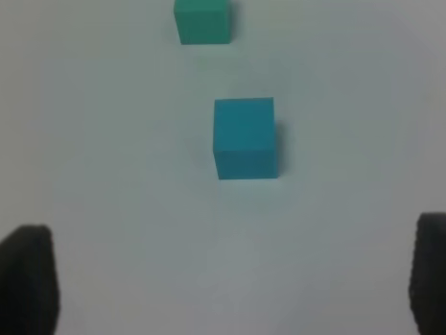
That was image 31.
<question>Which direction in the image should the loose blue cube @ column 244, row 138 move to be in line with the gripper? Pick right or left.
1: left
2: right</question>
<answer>1</answer>
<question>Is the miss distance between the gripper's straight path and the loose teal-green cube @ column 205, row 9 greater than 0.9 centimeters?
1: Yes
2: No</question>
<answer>1</answer>
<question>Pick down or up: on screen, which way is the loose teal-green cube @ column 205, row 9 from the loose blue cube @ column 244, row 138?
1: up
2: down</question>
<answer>1</answer>
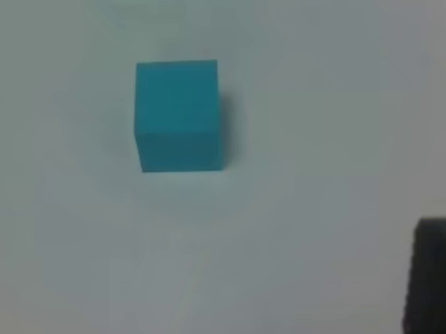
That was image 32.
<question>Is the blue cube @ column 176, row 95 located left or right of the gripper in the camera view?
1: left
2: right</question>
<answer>2</answer>
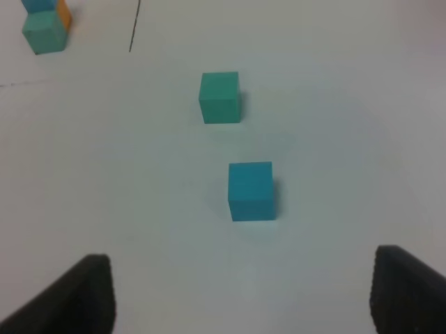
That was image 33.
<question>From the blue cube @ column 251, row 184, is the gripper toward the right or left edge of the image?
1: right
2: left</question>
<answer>2</answer>
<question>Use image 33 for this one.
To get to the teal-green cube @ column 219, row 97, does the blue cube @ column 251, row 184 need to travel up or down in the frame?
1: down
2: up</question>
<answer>2</answer>
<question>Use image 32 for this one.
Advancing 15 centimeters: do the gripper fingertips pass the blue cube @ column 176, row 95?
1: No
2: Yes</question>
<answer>1</answer>
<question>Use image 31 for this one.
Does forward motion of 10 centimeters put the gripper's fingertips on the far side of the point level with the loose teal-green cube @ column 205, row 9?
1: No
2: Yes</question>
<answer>1</answer>
